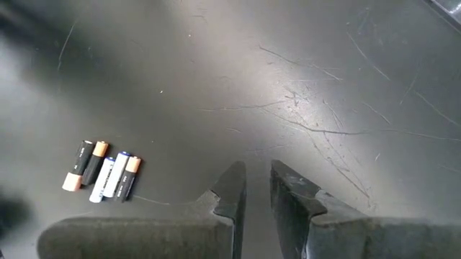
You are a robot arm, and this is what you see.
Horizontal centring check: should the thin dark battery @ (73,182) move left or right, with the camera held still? right
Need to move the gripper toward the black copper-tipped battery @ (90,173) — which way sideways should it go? left
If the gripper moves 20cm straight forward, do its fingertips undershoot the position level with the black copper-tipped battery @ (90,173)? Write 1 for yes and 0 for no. 0
